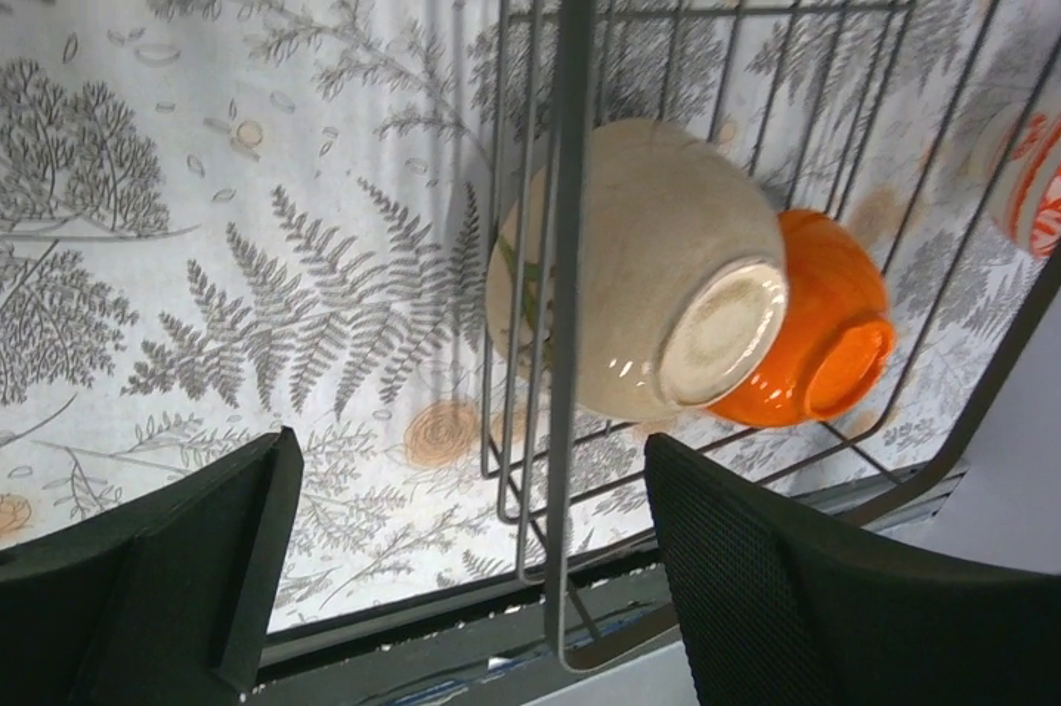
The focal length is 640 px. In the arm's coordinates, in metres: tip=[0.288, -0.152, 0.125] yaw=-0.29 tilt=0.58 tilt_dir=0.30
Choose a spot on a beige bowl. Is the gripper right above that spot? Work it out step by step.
Beige bowl: at (680, 256)
Spot straight below the gripper: (323, 265)
Gap right in the image ≈ 0.091 m
Gap up in the image ≈ 0.017 m
Image right, in the arm's axes = (cos(yaw), sin(yaw)) = (cos(-0.29), sin(-0.29)) = (0.958, -0.286)
Image up, in the arm's axes = (-sin(yaw), cos(yaw)) = (0.286, 0.958)
Move = gap right * image right + gap up * image up = 0.091 * (0.958, -0.286) + 0.017 * (0.286, 0.958) = (0.092, -0.010) m
Target = tip + move = (0.288, -0.152) + (0.092, -0.010) = (0.380, -0.162) m
Length of the move = sqrt(0.092^2 + (-0.010)^2) = 0.093 m
Lined up (within 0.02 m)? 0.093 >= 0.02, so no
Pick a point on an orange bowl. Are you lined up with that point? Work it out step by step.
Orange bowl: at (820, 369)
Spot straight below the gripper: (323, 265)
Gap right in the image ≈ 0.194 m
Gap up in the image ≈ -0.058 m
Image right, in the arm's axes = (cos(yaw), sin(yaw)) = (cos(-0.29), sin(-0.29)) = (0.958, -0.286)
Image up, in the arm's axes = (-sin(yaw), cos(yaw)) = (0.286, 0.958)
Move = gap right * image right + gap up * image up = 0.194 * (0.958, -0.286) + (-0.058) * (0.286, 0.958) = (0.169, -0.111) m
Target = tip + move = (0.288, -0.152) + (0.169, -0.111) = (0.457, -0.263) m
Length of the move = sqrt(0.169^2 + (-0.111)^2) = 0.202 m
Lined up (within 0.02 m)? 0.202 >= 0.02, so no
